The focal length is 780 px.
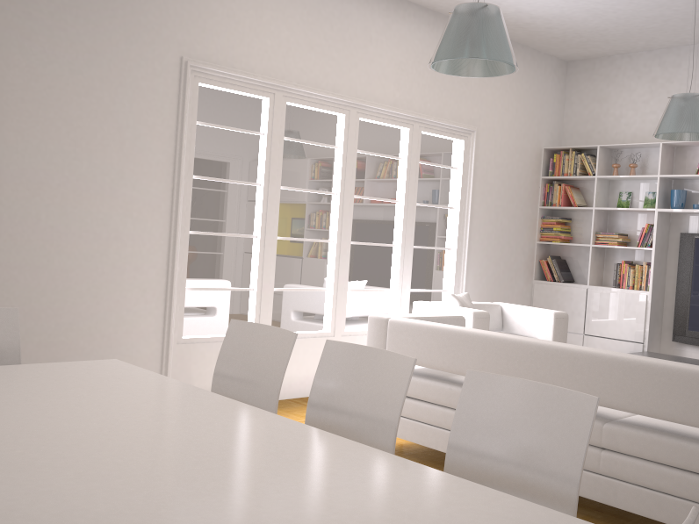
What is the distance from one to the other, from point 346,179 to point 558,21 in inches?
103

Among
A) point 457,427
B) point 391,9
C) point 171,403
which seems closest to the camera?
point 457,427

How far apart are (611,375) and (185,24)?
12.1 feet

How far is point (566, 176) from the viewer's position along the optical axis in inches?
328

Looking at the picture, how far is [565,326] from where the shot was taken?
21.7 feet

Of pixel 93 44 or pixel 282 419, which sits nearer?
pixel 282 419

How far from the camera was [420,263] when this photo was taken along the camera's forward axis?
24.2 feet

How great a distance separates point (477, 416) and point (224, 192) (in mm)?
3735

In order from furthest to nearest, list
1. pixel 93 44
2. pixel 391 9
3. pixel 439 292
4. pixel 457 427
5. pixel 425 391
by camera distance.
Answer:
pixel 439 292, pixel 391 9, pixel 93 44, pixel 425 391, pixel 457 427

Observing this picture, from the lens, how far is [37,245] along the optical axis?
4849mm

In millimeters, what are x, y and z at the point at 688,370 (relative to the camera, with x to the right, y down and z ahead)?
(1531, 492, 3534)

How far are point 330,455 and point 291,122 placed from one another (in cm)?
439

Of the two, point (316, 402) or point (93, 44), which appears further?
point (93, 44)

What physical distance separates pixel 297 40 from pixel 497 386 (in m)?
4.32

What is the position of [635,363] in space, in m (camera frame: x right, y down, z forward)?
(1.36, 0.48, 3.71)

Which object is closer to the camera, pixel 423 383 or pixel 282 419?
pixel 282 419

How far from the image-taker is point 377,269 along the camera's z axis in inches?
275

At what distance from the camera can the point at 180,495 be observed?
1768mm

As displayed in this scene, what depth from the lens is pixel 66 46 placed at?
16.0 ft

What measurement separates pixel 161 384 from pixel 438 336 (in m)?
2.03

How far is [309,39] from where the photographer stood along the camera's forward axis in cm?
622

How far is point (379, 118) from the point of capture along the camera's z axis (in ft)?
22.4

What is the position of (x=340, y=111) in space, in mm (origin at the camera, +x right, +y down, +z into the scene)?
(-77, -1257, 6504)
